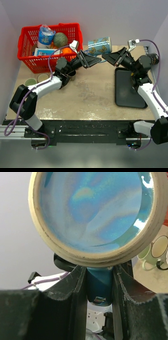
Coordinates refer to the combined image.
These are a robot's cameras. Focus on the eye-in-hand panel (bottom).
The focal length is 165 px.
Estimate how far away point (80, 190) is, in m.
0.092
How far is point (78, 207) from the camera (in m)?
0.092
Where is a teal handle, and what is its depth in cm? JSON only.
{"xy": [98, 285], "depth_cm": 10.2}
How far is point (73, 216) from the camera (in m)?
0.093
